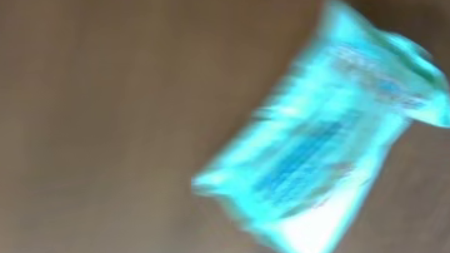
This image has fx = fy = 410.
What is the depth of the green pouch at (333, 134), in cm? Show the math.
Real size ≈ 12.1 cm
Endpoints: (251, 231), (412, 42)
Size in pixels = √((412 - 251)² + (231 - 42)²) = 248 px
Distance = focal length × real size / size in pixels = 410 × 12.1 / 248 = 20.0 cm
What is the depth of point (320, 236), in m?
0.204
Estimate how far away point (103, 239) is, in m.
0.303
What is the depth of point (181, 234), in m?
0.273
